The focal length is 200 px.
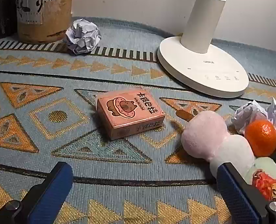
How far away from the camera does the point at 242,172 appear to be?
15.2cm

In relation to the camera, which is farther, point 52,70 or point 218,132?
point 52,70

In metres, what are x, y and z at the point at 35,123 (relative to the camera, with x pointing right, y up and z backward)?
(-0.099, -0.011, -0.176)

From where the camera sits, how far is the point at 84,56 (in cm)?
27.0

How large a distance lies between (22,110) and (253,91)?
13.26 inches

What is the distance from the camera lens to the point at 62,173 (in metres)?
0.098

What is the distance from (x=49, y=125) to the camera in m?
0.178

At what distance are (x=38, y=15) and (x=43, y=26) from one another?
2.1cm

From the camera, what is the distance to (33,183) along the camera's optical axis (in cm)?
13.5

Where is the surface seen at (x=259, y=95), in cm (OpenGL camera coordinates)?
(20.5, 2.8, -29.4)

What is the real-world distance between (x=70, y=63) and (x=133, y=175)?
17.3 cm

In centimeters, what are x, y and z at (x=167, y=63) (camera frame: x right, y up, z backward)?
(4.1, 6.6, -26.9)

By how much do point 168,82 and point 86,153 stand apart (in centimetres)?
14.8

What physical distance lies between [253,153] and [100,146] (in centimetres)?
14.5

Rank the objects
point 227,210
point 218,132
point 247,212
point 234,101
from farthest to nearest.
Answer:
point 234,101 → point 218,132 → point 227,210 → point 247,212

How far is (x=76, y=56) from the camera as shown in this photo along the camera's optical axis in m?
0.267

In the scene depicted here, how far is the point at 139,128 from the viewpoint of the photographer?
0.186 m

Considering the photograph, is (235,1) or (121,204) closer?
(121,204)

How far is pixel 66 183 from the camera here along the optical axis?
101 millimetres

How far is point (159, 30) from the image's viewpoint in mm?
365

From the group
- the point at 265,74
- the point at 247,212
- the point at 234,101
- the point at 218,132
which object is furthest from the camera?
the point at 265,74

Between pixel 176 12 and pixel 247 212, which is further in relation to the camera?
pixel 176 12

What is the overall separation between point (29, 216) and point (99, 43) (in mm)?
284
